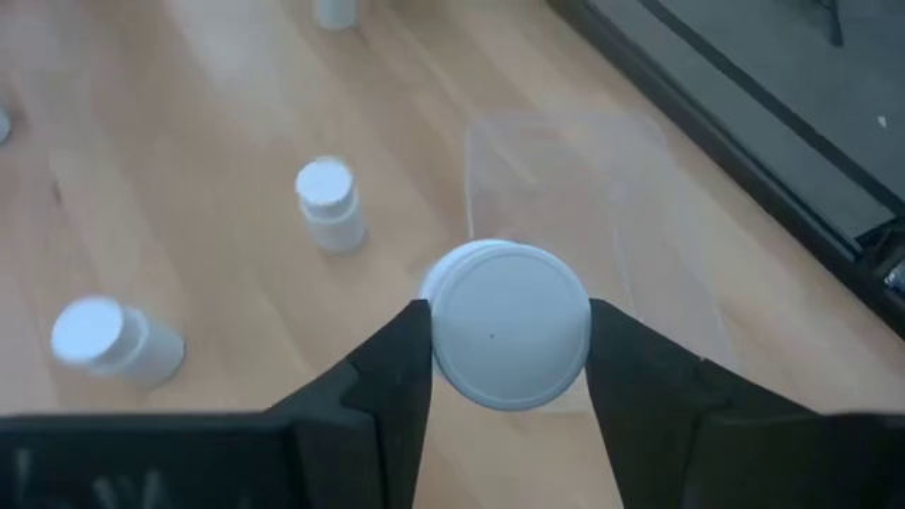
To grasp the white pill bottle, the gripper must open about 3.4 cm.
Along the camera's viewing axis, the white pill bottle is 9.5 cm out.
